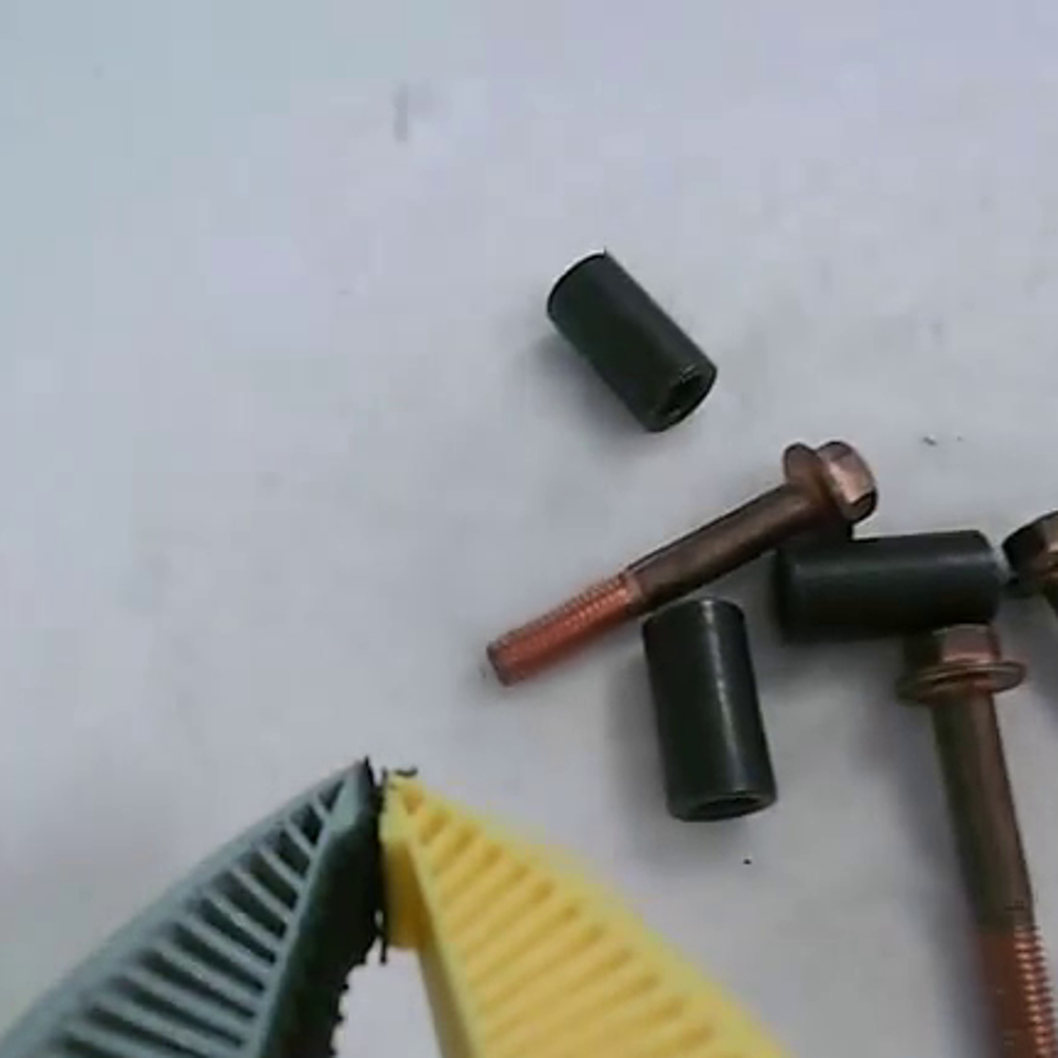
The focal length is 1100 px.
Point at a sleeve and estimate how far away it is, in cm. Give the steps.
Location: (710, 708)
Edge pixels: (685, 597), (726, 819)
Size in pixels = √((726 - 685)² + (819 - 597)²) = 226 px
Actual size ≈ 3.8 cm
Distance = focal length × actual size / size in pixels = 1100 × 3.8 / 226 = 18.5 cm
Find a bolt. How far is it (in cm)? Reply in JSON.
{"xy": [683, 568], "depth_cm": 20.0}
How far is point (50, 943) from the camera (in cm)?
19.5
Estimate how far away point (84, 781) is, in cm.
20.7
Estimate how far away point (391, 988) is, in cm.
18.4
